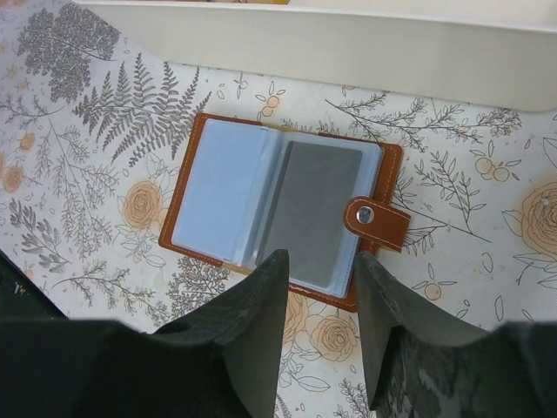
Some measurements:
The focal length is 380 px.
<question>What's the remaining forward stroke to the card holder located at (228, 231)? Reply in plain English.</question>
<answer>I'd say 7.1 cm.</answer>
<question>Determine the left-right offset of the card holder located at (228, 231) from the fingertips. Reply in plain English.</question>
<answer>6.3 cm to the left or so.</answer>
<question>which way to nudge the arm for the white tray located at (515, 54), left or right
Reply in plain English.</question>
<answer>From what I can see, right.</answer>
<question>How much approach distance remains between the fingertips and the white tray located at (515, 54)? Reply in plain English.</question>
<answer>7.0 cm more.</answer>
